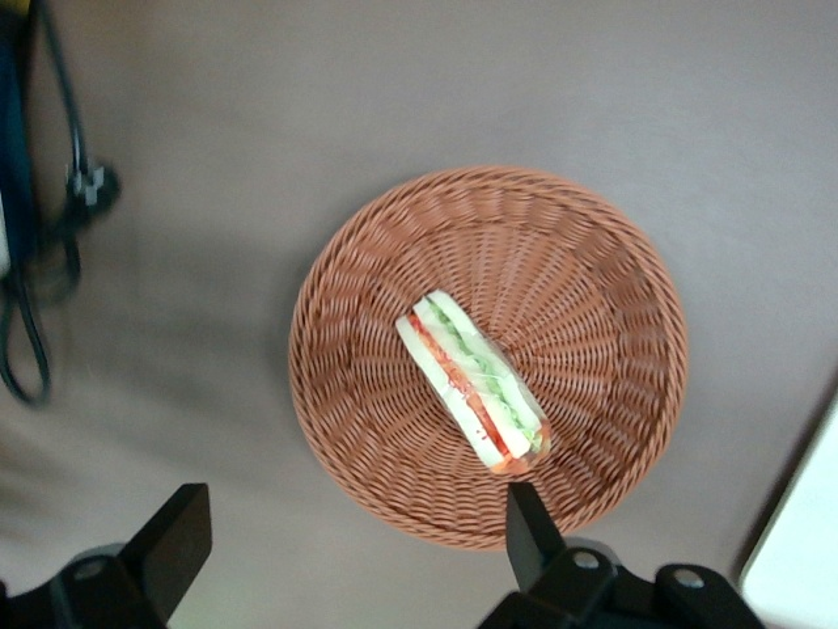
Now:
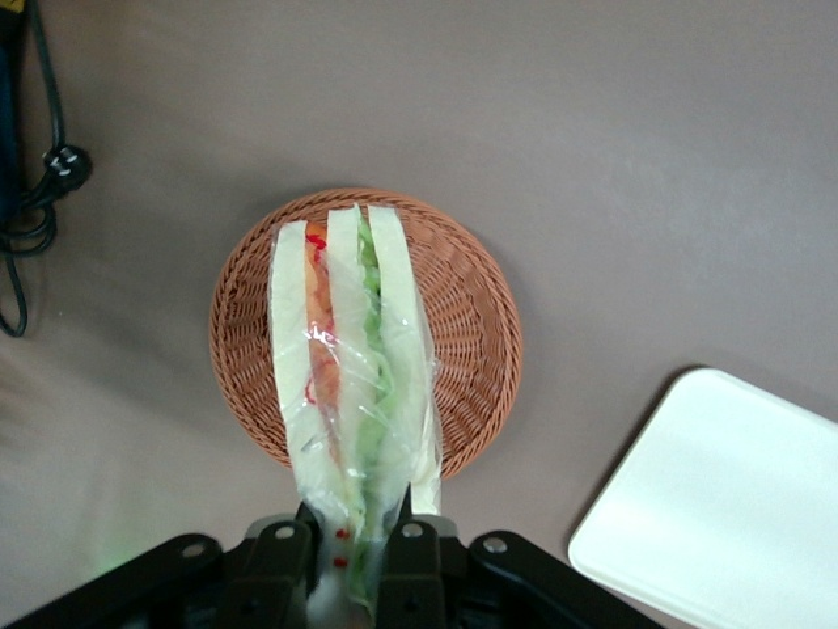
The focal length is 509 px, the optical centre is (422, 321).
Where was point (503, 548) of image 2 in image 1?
on the gripper
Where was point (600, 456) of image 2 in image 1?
[769, 466]
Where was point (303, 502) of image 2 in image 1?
on the gripper
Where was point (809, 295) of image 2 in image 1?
out of view
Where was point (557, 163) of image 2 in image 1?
[692, 117]
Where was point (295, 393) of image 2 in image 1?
moved
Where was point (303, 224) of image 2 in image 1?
moved
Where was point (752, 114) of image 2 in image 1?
out of view
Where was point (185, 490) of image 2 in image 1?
[255, 572]
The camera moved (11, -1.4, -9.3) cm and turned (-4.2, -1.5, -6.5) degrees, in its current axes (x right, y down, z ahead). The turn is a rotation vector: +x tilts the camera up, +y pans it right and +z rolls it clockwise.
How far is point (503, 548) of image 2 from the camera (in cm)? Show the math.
In image 1: it moves with the camera, so can't triangulate
Depth ≈ 10.6 cm
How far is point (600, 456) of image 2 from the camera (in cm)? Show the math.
In image 1: (769, 466)
Lens distortion: small
Without the rotation = (769, 466) rotated by (4.2, 1.5, 6.5) degrees = (765, 467)
Shift in x = 765 - 600 = 165 px
Pixels from centre = 765 - 422 = 343 px
Depth = (focal length · move right - pixels from centre · move ahead) / shift = (509 · 11 - 343 · (-9.3)) / 165 = (5599 - (-3189.9)) / 165 = 8788.9 / 165 = 53.3 cm
